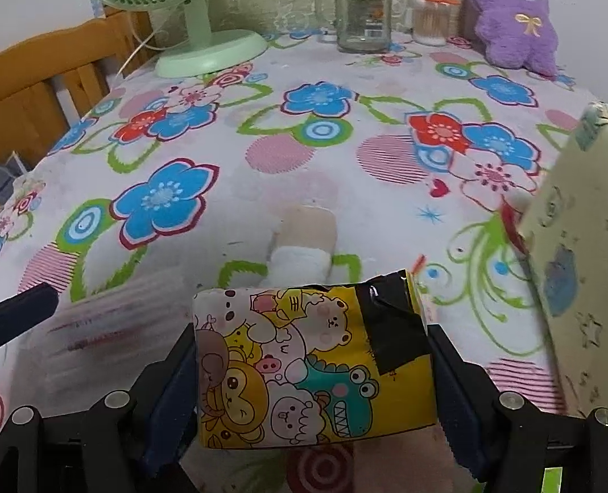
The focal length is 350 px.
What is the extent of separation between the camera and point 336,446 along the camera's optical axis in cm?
12.4

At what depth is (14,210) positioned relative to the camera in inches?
9.93

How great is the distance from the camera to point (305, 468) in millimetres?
118

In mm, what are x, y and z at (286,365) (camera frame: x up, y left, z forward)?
(-35, 5, 99)

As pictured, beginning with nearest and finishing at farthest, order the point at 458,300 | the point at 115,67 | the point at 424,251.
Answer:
1. the point at 458,300
2. the point at 424,251
3. the point at 115,67

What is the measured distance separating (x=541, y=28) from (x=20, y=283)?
641mm

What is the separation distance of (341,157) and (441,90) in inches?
6.69

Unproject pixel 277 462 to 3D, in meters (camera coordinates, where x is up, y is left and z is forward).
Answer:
(-0.086, 0.011, 0.121)

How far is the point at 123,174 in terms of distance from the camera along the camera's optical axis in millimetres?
265

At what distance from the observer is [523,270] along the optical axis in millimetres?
169

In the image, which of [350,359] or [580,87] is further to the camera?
[580,87]

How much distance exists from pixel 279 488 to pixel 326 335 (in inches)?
2.80

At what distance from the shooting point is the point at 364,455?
0.389 feet

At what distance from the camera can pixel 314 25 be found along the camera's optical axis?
50.3cm

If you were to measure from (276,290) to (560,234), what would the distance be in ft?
0.417

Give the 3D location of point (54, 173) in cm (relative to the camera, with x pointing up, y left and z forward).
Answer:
(7.3, 25.4, 28.6)

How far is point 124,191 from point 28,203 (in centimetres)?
12.3

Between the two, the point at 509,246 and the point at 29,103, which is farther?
the point at 29,103

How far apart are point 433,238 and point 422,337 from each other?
10.4 cm

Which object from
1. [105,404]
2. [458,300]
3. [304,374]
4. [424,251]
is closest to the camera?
[105,404]

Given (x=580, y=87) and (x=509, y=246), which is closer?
(x=509, y=246)

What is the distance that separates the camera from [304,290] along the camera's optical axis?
10.7cm

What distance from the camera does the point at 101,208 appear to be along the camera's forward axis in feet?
0.775
